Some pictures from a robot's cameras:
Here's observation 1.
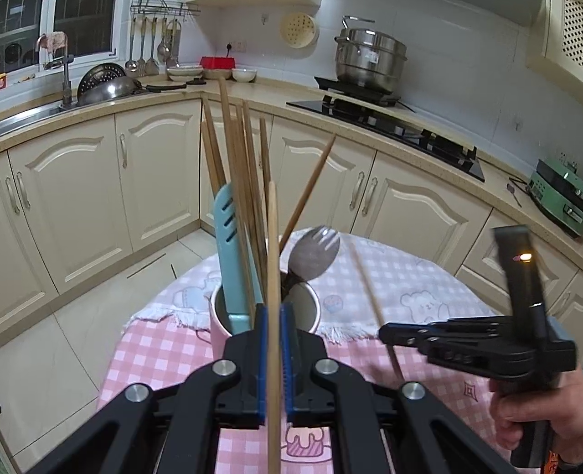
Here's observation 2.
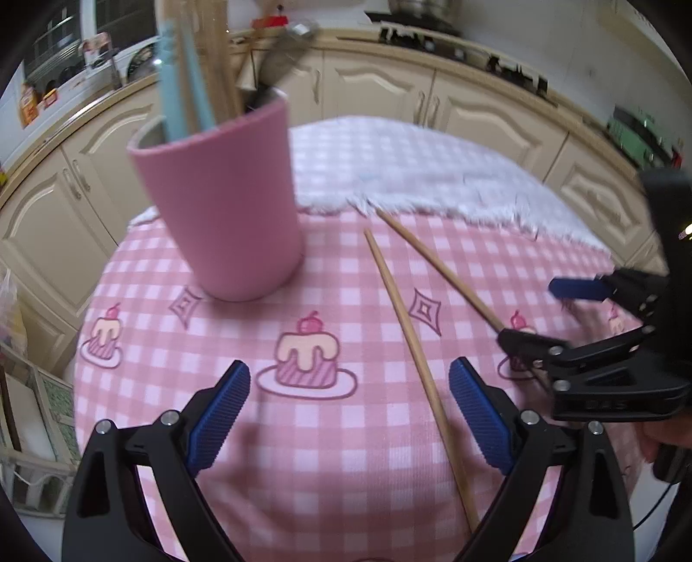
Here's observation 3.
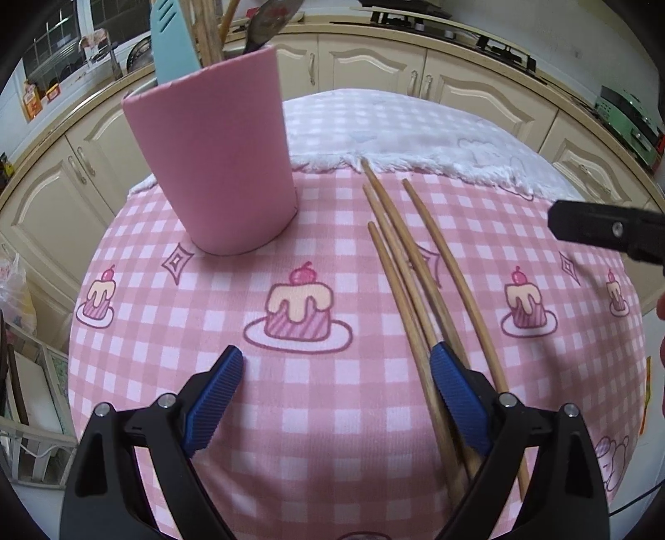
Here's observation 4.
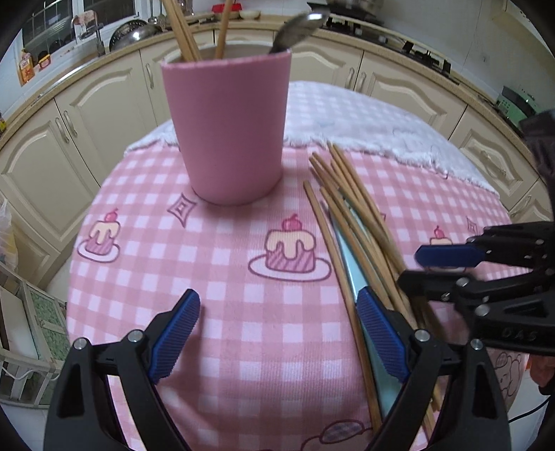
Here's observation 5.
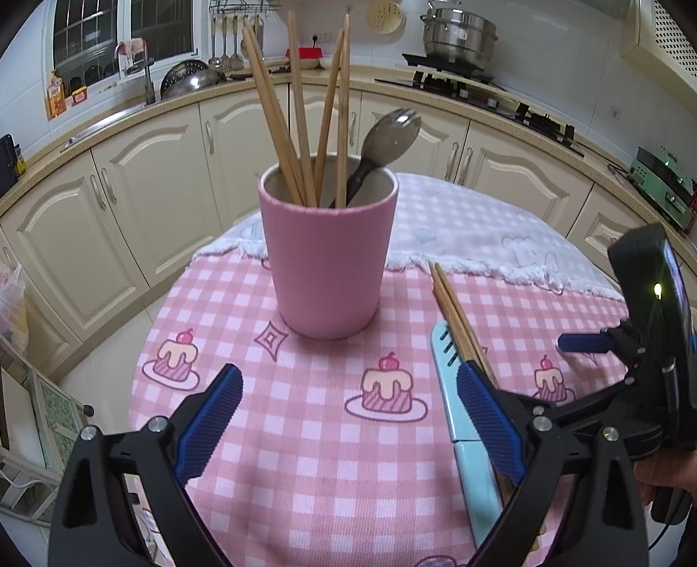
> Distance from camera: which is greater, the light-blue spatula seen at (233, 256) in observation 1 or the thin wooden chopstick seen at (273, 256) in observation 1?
The light-blue spatula.
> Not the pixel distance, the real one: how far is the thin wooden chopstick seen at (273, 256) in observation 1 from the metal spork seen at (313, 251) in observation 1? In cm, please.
7.9cm.
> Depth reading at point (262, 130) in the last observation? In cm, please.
104.6cm.
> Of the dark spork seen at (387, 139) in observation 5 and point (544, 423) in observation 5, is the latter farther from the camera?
No.
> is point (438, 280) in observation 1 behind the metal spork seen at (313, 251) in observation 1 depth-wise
Yes.
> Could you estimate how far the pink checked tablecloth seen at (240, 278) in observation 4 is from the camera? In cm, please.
13.5cm.
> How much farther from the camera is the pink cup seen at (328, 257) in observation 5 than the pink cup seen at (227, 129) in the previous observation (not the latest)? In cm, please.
3.2cm.
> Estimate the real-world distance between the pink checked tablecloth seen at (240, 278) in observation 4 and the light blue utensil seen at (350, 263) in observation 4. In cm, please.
7.5cm.
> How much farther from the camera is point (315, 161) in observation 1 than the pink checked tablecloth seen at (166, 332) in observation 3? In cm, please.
83.8cm.
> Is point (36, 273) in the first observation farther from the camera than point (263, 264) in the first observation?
Yes.
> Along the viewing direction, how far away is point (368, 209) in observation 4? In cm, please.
16.9cm.
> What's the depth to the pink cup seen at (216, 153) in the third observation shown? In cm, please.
9.2cm.
